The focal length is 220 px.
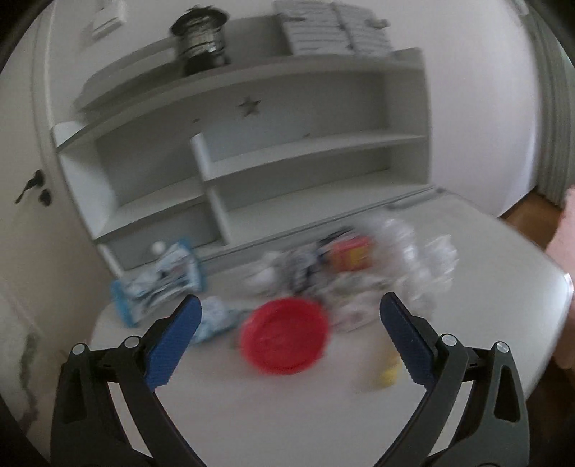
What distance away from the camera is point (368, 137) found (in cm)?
41.7

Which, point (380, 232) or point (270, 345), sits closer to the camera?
point (270, 345)

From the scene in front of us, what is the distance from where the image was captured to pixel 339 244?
0.263 m

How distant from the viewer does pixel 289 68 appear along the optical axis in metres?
0.316

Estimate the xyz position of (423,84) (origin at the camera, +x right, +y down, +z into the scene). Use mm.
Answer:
(295, -324, 331)

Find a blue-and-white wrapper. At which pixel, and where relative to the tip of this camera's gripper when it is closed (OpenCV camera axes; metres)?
[157, 283], offset (-0.175, 0.033, 0.127)

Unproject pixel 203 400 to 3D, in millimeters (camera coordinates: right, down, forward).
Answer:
(-82, 163, 160)

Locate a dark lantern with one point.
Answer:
(201, 39)

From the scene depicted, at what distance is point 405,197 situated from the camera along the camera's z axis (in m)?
0.417

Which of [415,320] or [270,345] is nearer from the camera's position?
[415,320]

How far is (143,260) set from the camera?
1.182ft

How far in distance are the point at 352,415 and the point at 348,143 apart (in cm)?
40.9

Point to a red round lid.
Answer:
[285, 340]

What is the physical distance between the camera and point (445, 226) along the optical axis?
316 mm

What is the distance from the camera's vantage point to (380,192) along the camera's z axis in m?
0.452

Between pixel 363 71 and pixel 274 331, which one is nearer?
pixel 274 331

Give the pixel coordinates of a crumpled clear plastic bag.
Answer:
[413,259]

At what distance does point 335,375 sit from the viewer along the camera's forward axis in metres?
0.169

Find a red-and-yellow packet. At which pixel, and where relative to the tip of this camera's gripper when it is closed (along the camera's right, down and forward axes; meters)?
(350, 253), offset (0.077, -0.011, 0.129)

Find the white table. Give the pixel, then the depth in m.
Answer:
(287, 412), 0.145 m

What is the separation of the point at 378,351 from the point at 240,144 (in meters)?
0.436

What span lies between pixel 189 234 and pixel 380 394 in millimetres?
365

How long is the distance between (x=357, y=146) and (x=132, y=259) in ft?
1.561
